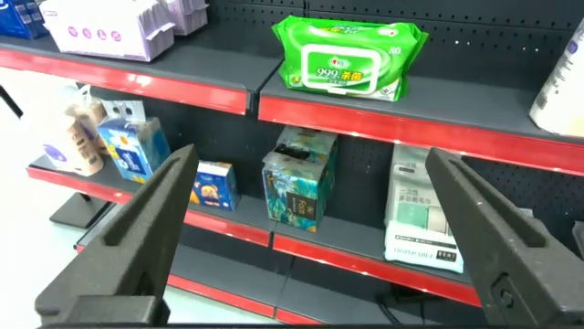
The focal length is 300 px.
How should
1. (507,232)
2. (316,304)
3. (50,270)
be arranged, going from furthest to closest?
(50,270)
(316,304)
(507,232)

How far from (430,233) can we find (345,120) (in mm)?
396

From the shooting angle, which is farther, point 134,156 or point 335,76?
point 134,156

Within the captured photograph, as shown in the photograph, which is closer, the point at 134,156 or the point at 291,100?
the point at 291,100

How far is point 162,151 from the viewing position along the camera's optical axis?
831 mm

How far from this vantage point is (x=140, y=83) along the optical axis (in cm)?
54.6

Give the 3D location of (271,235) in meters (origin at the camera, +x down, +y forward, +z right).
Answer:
(0.166, 0.757, -0.058)

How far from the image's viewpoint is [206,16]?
2.400 ft

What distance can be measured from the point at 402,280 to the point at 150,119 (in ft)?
2.417

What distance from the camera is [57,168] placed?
2.941 ft

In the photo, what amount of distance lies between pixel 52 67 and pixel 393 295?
3.595ft

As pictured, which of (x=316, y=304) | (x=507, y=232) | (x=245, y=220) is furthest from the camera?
(x=316, y=304)

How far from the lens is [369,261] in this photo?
0.702 m

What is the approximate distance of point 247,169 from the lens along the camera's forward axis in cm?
92.6

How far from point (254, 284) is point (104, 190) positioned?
53.9 centimetres

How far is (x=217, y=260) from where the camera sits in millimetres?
1060

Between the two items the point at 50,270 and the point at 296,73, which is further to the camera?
the point at 50,270

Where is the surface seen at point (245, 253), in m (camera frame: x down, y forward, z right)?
(0.304, 1.089, -0.176)

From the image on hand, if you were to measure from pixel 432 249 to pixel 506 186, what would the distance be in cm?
30.7

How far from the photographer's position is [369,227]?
0.778 metres

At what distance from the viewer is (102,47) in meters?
0.556

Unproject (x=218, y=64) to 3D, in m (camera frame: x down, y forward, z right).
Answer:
(-0.194, 0.561, -0.142)

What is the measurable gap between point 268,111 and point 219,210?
395 mm
